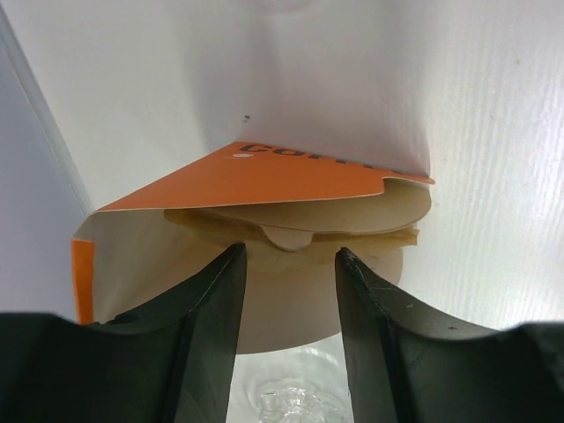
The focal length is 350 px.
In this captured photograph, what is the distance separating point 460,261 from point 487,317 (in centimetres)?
5.3

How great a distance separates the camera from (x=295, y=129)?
0.687 ft

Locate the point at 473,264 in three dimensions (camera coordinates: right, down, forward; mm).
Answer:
(122, 34, 223)

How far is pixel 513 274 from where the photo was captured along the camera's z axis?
8.65 inches

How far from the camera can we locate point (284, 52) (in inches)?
7.47

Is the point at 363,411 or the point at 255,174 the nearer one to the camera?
the point at 363,411

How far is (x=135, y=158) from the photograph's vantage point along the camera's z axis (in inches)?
9.83

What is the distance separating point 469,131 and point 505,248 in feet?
0.27

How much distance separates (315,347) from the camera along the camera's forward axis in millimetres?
301

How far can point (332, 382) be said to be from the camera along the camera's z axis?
0.32 metres

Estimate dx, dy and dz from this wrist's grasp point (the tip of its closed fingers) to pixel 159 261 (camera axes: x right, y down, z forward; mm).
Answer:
(-58, 3, 5)

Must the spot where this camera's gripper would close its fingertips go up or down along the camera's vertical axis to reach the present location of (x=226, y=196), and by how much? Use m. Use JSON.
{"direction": "up", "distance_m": 0.024}

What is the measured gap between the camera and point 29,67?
0.781 ft

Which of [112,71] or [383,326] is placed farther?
[112,71]

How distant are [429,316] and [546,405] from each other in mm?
46

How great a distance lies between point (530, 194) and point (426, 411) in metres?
0.18

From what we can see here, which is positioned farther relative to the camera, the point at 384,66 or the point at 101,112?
the point at 101,112

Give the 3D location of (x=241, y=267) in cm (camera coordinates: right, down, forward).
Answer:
(-1.8, 2.2, 13.8)

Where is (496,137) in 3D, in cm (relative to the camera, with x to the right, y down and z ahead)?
(11.3, -4.0, 18.3)

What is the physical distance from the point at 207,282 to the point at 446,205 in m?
0.16

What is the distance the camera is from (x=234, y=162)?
16.3 centimetres

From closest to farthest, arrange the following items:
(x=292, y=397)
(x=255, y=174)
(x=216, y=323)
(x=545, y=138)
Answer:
(x=216, y=323)
(x=255, y=174)
(x=545, y=138)
(x=292, y=397)

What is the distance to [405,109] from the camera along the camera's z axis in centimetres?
18.8

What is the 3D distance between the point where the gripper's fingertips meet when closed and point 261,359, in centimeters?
21.6

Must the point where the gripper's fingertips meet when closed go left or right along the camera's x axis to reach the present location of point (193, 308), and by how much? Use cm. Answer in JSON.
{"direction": "left", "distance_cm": 2.3}

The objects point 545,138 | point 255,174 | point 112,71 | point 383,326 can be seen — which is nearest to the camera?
point 383,326

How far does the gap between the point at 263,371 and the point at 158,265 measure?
0.23m
